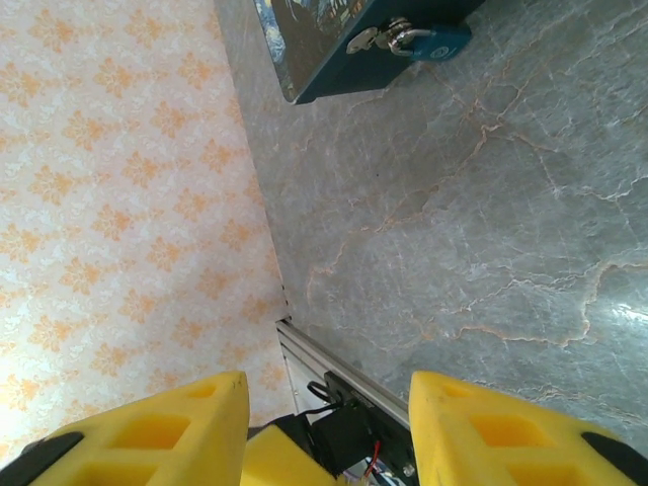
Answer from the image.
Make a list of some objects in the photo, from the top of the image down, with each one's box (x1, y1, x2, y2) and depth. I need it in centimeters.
1. dark metal box: [254, 0, 484, 104]; 22.3 cm
2. blue padlock: [389, 25, 472, 62]; 21.1 cm
3. silver key: [346, 27, 379, 55]; 19.9 cm

